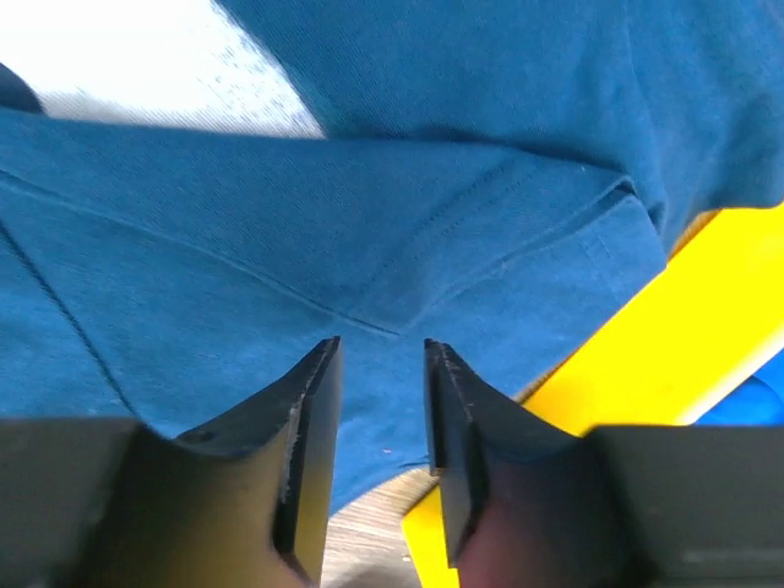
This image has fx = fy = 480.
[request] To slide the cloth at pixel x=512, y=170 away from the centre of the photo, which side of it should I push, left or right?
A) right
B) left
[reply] B
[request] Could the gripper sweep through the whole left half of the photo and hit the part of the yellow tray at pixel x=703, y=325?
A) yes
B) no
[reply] B
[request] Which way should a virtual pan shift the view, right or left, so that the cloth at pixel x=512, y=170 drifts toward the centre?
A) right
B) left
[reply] A
